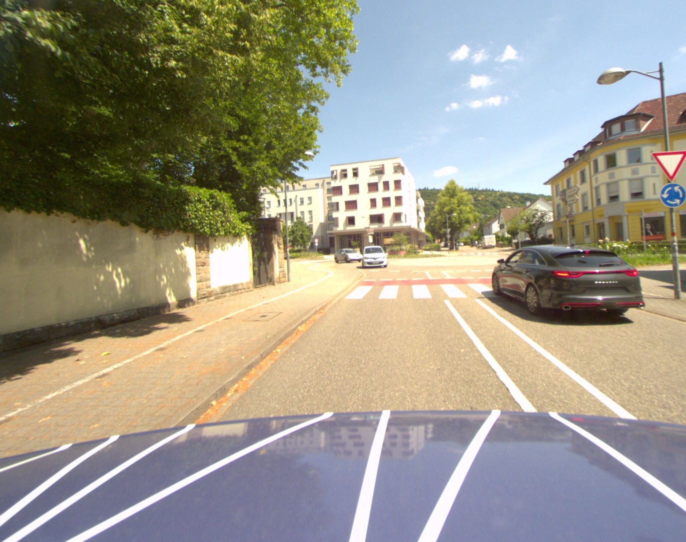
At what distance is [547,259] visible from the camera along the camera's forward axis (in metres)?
5.92

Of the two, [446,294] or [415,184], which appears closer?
[446,294]

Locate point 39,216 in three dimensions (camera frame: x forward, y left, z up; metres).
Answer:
(5.66, 4.59, 0.87)

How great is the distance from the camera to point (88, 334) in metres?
6.52

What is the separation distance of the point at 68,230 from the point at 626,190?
39.8 meters

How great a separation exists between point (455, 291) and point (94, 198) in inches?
380

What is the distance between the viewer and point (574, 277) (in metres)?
5.02

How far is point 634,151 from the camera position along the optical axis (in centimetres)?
2971

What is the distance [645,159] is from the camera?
26842 mm

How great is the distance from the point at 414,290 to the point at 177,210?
25.1 feet

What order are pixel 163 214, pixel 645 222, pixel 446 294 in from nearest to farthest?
pixel 163 214 → pixel 446 294 → pixel 645 222

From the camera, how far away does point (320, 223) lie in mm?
68351

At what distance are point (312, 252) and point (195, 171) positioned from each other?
45915mm

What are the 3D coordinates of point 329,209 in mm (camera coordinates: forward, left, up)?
(69044, 2281, 13050)

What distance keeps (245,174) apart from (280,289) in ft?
15.0

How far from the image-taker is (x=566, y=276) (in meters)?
5.19

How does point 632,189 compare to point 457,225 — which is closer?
point 632,189

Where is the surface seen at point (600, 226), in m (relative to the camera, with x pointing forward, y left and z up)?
(32.85, -29.17, 4.88)

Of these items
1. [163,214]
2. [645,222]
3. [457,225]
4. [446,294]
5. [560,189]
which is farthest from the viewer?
[457,225]

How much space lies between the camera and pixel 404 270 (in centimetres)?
2015

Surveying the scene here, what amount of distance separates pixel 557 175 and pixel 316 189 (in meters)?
44.6

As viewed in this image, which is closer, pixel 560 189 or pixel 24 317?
pixel 24 317

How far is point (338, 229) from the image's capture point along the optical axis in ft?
197
